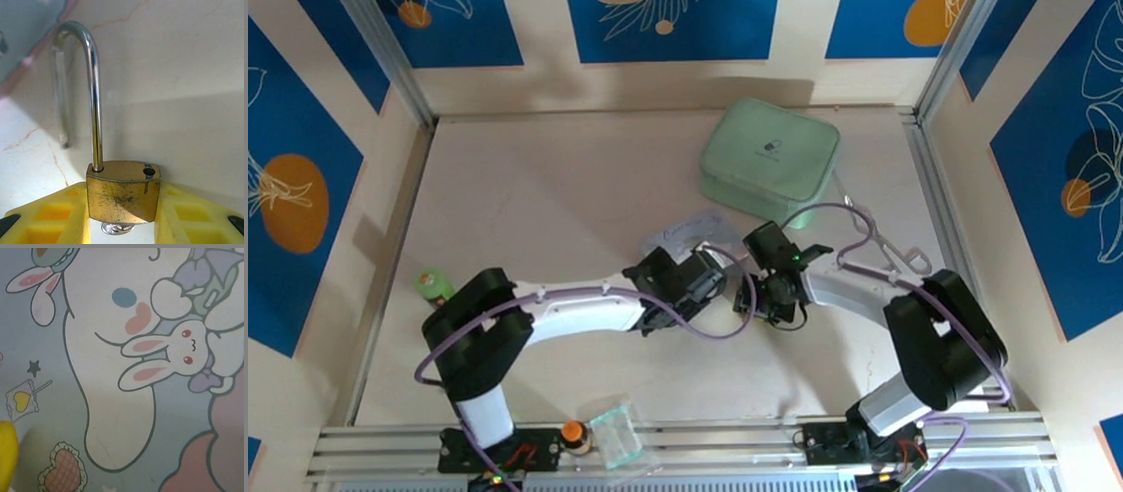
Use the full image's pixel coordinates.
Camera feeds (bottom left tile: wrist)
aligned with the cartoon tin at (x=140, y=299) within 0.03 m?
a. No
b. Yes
a
